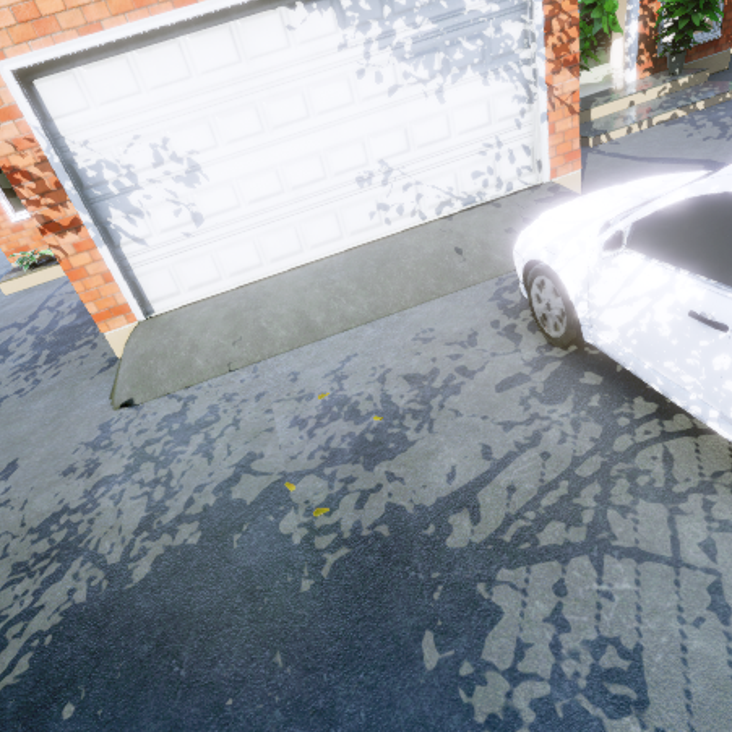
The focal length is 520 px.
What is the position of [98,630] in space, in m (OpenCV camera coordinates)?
(-1.53, 1.51, 2.87)

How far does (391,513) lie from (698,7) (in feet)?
34.7

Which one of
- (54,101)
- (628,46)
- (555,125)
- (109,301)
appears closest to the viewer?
(54,101)

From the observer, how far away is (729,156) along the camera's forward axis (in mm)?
6645

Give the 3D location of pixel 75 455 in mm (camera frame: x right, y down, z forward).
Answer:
(-2557, 796, 4525)

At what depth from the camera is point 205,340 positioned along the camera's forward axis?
18.0 feet

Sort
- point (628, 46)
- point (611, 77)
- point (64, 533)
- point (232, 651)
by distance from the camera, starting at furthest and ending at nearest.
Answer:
point (611, 77) → point (628, 46) → point (64, 533) → point (232, 651)

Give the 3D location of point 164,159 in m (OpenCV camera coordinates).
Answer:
(-2.05, -2.08, 5.42)

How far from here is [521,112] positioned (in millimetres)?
6167

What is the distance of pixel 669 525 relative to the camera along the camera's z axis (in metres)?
2.56

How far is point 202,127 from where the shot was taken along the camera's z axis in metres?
5.39

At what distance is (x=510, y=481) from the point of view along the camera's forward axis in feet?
10.0

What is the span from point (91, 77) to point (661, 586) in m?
5.97

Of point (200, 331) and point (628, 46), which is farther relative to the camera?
point (628, 46)

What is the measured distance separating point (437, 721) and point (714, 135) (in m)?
8.48

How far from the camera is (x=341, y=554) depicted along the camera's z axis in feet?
9.53

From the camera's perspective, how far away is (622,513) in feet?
8.81

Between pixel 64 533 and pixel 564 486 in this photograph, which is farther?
pixel 64 533

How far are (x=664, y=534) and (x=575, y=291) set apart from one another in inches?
67.1

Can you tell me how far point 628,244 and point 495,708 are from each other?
8.42 feet

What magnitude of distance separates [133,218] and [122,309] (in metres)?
1.00

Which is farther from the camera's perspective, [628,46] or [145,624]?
[628,46]

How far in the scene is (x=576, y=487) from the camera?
2901 millimetres
